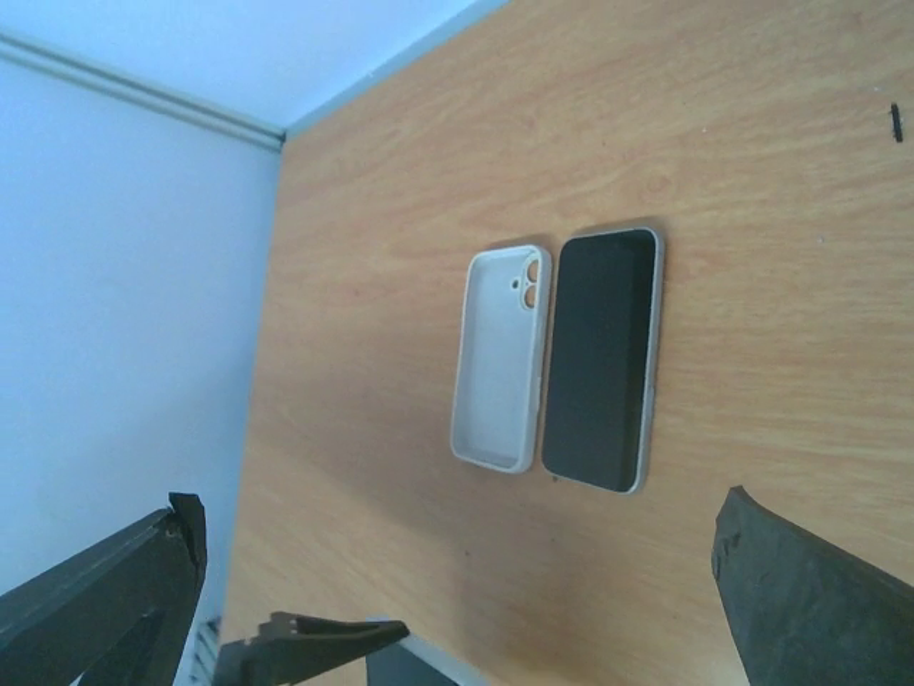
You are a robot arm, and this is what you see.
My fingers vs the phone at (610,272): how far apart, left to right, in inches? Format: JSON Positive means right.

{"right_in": 3.5}

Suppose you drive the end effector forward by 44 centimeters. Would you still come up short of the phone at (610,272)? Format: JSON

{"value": false}

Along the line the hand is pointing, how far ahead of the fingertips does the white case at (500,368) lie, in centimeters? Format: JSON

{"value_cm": 27.3}

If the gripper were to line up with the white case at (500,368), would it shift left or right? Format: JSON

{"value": "right"}

